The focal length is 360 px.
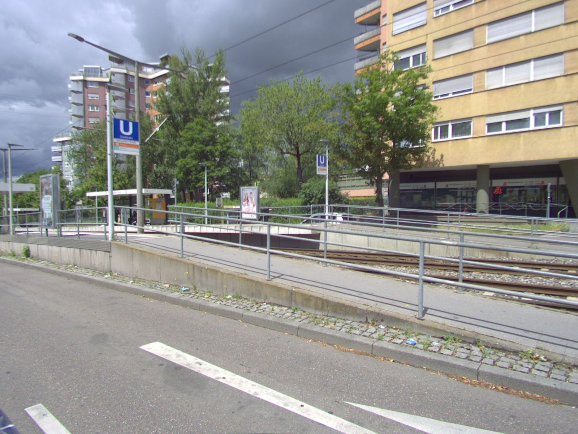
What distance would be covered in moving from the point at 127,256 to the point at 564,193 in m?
27.4

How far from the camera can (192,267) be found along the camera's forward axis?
6827 millimetres

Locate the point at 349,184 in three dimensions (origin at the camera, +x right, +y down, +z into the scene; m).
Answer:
(10.86, -5.74, 66.50)

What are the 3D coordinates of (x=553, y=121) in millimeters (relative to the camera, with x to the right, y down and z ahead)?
(15058, -5296, 21759)

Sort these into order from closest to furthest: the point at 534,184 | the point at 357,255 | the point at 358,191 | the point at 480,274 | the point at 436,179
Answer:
the point at 480,274 < the point at 357,255 < the point at 534,184 < the point at 436,179 < the point at 358,191

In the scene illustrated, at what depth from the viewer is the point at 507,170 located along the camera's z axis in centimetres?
2651

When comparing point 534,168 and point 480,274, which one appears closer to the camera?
point 480,274

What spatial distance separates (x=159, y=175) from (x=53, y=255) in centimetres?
3989

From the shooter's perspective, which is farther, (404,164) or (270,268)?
(404,164)

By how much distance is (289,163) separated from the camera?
49.0 meters

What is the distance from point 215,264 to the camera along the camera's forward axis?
6.84 metres

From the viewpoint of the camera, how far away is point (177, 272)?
23.2 ft

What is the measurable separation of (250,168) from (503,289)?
56.3 metres

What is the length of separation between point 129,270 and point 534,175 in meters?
26.6

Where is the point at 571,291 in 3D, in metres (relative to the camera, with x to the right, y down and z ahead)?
(5.20, 1.34, 7.07)

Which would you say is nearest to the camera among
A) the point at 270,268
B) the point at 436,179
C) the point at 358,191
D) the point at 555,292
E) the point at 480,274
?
the point at 270,268

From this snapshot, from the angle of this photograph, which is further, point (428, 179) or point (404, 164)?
point (428, 179)

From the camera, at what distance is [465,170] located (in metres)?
28.0

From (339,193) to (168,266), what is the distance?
77.0ft

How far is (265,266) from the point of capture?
22.0 ft

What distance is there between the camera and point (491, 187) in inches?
1056

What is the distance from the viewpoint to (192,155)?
159ft

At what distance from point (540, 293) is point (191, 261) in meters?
6.76
